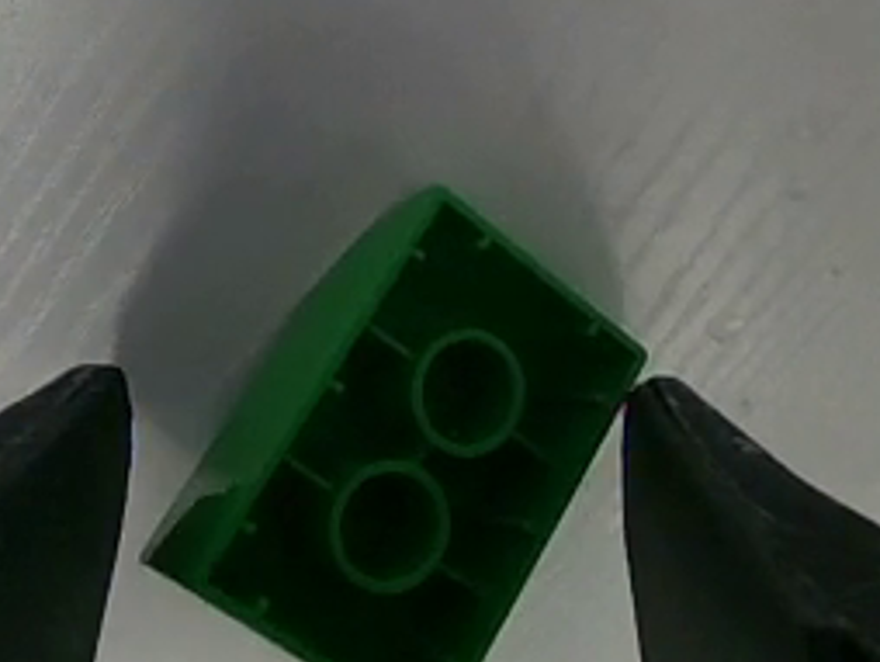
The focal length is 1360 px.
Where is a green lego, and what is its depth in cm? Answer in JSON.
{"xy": [386, 480], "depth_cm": 14.2}
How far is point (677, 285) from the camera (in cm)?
15.3
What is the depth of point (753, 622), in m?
0.091
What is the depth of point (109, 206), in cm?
14.4
